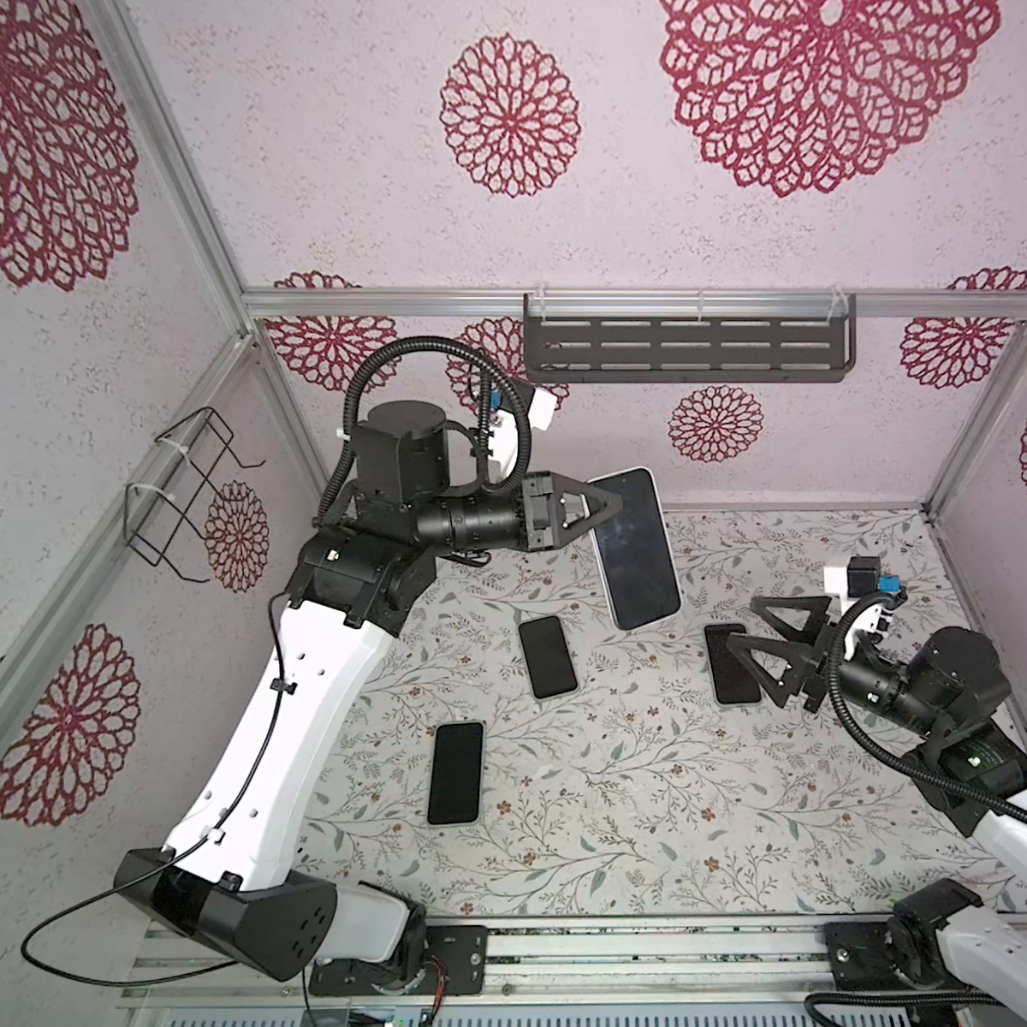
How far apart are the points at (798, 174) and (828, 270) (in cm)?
14.4
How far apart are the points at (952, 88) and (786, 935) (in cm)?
104.4
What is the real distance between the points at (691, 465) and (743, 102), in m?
0.57
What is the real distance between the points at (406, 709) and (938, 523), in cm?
106.4
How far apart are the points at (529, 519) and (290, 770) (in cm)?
24.4
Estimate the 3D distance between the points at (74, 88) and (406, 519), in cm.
64.5
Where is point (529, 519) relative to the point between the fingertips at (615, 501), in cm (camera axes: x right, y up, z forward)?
-7.1, -2.4, -7.8
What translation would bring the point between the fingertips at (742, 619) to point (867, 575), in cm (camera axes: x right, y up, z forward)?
8.9, 4.6, -10.0
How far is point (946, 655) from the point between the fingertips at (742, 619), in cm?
19.4
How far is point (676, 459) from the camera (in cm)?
120.3
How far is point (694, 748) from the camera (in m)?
0.93
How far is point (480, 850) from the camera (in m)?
0.84
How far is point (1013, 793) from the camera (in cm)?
52.0
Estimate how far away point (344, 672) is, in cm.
43.5
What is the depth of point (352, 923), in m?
0.56
